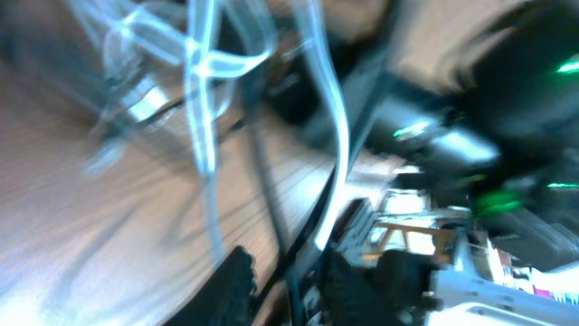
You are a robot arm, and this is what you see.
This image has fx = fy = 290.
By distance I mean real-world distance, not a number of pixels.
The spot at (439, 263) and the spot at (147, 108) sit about 35.5 cm from each other.
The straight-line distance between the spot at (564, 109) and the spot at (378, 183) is 53.8 cm.
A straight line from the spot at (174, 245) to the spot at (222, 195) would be 7.4 cm long.
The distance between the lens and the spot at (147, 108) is 27.3 cm.
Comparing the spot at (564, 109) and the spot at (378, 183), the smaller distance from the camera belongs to the spot at (564, 109).
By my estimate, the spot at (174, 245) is 27.7 cm from the camera.
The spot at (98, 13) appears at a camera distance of 25.0 cm.
